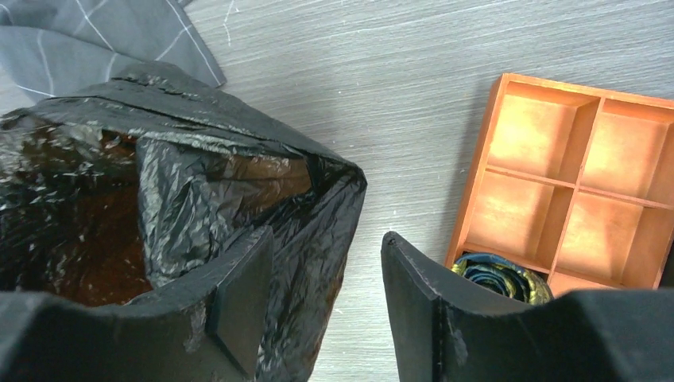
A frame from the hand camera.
[request] Checking: how far is the spot at pixel [575, 20] from my camera right now in mm? Tell me briefly.
[reply] I'd say 349 millimetres.
[request] i need the depth for the bag near [174, 183]
Use mm. Tell me briefly.
[reply] It's 172 millimetres away.
[request] What's the distance between the spot at pixel [33, 35] and the bag near [174, 183] in mm? Tell me briefly.
[reply] 416 millimetres or so.
[request] At what distance from the camera does the spot at pixel [33, 35] appear in mm? Tell me briefly.
[reply] Close to 412 millimetres.
[request] what is distance of the spot at pixel [163, 192] to the camera
Use mm. Tell me briefly.
[reply] About 175 millimetres from the camera.
